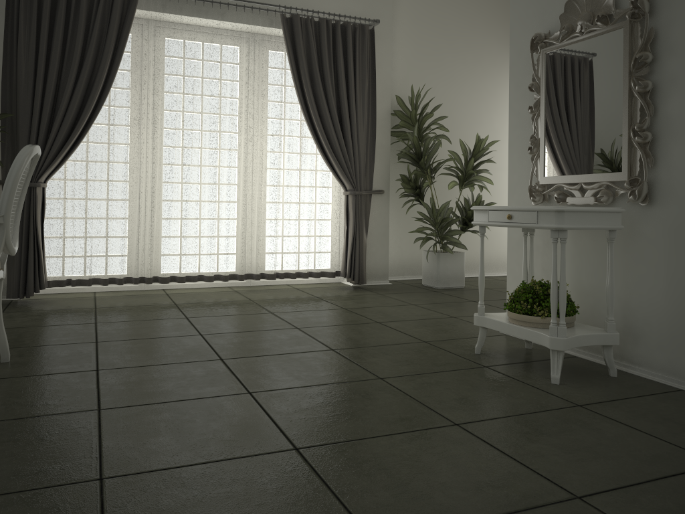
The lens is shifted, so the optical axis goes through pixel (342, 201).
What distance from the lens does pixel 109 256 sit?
197 inches

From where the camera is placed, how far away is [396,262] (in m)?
6.52

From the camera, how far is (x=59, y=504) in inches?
60.5

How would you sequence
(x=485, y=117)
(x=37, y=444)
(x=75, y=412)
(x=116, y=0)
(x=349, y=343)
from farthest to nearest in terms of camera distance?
(x=485, y=117) → (x=116, y=0) → (x=349, y=343) → (x=75, y=412) → (x=37, y=444)

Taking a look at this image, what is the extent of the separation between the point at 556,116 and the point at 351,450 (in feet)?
7.33

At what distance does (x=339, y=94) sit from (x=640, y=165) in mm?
3289

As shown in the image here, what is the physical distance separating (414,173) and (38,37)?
3.47 meters

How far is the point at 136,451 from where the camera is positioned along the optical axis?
1.88 metres

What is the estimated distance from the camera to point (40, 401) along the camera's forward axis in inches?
91.8

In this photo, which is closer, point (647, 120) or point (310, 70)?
point (647, 120)

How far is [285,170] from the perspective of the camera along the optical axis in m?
5.66

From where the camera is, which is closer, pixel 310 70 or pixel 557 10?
pixel 557 10

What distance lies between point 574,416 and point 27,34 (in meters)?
4.67

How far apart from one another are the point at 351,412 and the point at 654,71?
6.92ft

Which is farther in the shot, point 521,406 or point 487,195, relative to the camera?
point 487,195

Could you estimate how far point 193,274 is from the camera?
17.4 ft

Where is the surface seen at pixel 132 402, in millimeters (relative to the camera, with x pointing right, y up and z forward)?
(-831, -798, 2341)

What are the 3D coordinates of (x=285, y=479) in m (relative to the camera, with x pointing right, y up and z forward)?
(-0.16, -0.80, 1.70)

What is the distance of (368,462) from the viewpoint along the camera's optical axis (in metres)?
1.82

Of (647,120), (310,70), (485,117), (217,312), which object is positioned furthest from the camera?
(485,117)

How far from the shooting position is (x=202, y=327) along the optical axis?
12.5ft

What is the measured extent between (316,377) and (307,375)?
0.17ft

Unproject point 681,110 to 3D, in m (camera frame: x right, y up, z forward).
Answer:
(1.54, 0.41, 2.68)
